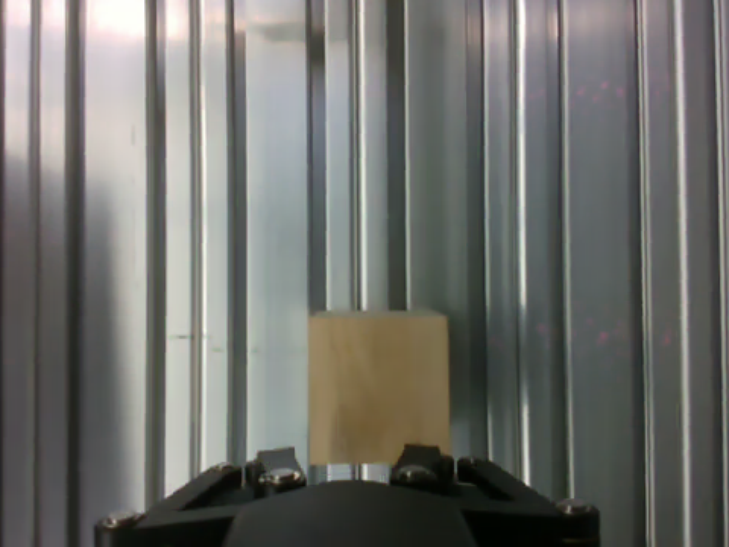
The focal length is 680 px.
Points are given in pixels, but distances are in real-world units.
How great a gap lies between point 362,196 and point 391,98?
5.2 cm

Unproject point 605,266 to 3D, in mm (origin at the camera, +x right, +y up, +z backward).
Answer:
(119, 3, -341)

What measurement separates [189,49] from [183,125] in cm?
3.8

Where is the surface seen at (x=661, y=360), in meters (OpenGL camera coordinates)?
(0.146, -0.043, -0.340)

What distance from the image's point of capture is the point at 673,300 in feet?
1.118

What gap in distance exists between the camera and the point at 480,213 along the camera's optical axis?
0.342 metres

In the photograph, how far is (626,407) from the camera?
34.0 centimetres

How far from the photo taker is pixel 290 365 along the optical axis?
13.40 inches

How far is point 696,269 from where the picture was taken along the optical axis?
13.41 inches

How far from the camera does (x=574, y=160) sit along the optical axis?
342mm

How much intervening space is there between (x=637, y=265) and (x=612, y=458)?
3.76 inches

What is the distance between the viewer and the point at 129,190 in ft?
1.123

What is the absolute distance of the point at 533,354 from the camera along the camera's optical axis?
1.118 ft

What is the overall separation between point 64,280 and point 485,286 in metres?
0.209

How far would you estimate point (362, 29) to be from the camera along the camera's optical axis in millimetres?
344

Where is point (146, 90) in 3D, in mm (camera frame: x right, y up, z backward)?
(-109, 92, -343)

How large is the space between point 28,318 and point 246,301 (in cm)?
10.8

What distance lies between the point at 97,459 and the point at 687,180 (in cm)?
32.1
